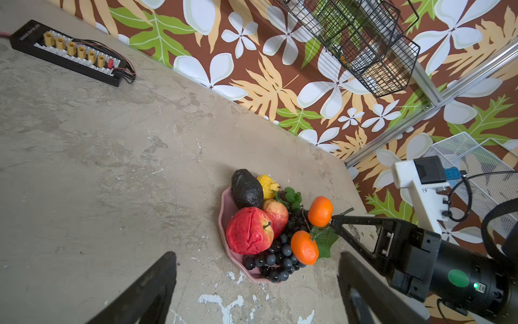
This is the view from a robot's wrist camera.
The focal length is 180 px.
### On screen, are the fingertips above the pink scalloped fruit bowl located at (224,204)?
No.

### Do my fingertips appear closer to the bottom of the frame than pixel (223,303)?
No.

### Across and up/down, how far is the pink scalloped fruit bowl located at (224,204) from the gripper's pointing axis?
Left: 59 millimeters, then down: 132 millimeters.

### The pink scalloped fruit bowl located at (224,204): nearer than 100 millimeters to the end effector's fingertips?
No.

